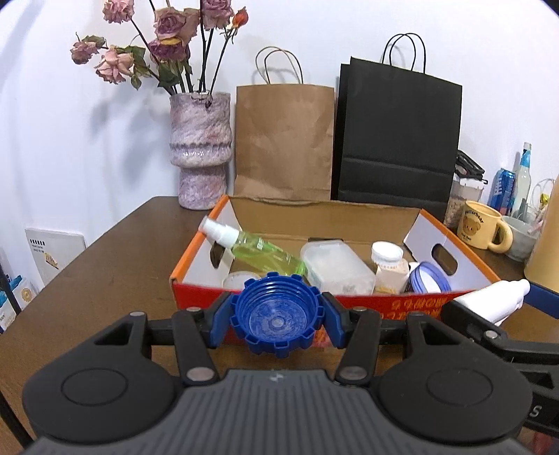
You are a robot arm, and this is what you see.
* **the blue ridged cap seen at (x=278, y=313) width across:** 0.048m
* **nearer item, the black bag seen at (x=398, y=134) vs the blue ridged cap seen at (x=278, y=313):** the blue ridged cap
